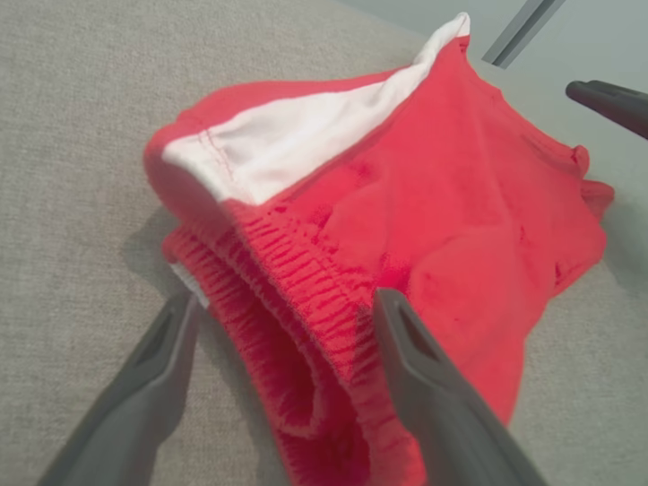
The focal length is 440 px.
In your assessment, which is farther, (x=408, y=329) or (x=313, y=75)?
(x=313, y=75)

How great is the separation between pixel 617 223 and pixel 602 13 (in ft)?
2.181

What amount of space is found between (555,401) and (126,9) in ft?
0.921

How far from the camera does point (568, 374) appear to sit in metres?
0.214

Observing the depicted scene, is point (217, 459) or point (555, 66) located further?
point (555, 66)

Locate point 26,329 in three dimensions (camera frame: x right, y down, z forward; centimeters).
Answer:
(-8.4, 2.4, 11.7)

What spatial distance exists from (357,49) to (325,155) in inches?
7.57

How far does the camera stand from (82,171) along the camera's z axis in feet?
0.503

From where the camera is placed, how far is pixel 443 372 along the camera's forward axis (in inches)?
3.11

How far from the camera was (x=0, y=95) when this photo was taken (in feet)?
0.513

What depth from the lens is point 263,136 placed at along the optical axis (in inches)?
5.42

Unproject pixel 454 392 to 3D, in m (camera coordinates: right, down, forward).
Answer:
(0.022, 0.025, 0.075)

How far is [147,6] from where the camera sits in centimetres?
23.3

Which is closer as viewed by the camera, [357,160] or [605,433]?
[357,160]

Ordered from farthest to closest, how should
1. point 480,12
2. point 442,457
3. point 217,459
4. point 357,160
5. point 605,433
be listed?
point 480,12 > point 605,433 > point 357,160 > point 217,459 > point 442,457

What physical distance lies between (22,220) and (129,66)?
0.311 feet

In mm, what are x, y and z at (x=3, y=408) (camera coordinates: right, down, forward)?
(-83, 43, 105)

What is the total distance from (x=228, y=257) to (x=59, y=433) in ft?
0.211

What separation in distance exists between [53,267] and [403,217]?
0.389 ft

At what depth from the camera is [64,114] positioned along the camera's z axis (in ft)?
0.538

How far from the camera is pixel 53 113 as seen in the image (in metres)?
0.162

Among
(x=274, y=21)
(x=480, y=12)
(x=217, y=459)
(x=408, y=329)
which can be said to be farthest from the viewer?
(x=480, y=12)

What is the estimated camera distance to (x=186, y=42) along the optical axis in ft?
0.742
